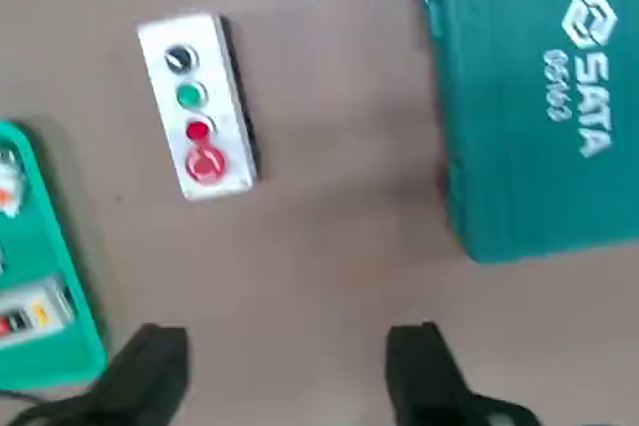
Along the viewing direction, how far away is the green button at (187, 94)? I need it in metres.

0.460 metres

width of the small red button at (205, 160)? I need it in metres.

0.038 metres

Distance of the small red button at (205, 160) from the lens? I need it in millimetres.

472 millimetres

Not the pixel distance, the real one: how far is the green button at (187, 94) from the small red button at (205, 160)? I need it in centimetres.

6.3 centimetres

